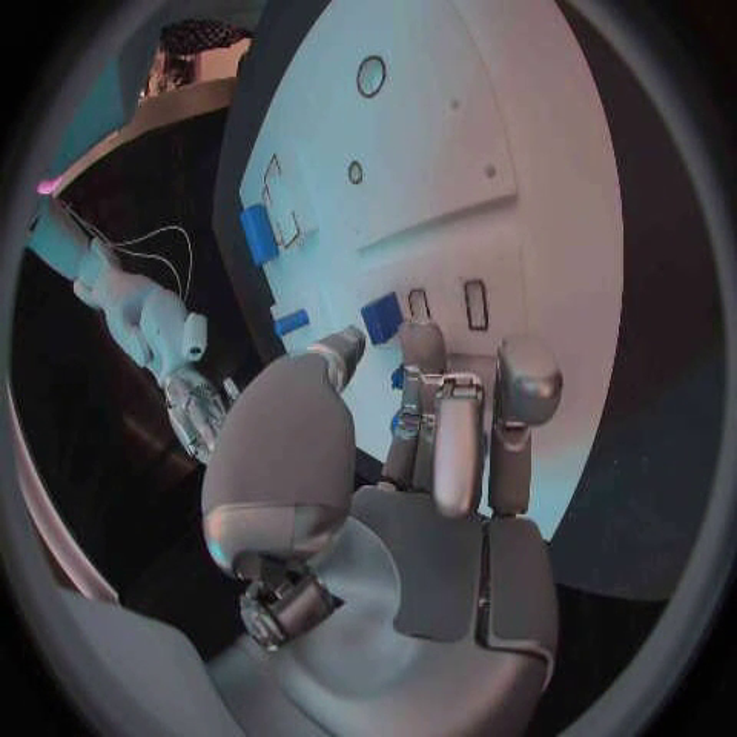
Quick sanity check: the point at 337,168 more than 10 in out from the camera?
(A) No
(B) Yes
(A) No
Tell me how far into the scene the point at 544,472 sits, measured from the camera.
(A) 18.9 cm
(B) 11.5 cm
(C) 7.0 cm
(B) 11.5 cm
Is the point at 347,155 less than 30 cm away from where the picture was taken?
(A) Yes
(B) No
(A) Yes
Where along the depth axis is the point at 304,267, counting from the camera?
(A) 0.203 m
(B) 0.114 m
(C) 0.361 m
(A) 0.203 m
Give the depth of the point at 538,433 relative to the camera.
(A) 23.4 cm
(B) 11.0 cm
(B) 11.0 cm
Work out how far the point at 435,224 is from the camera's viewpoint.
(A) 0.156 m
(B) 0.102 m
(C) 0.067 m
(B) 0.102 m
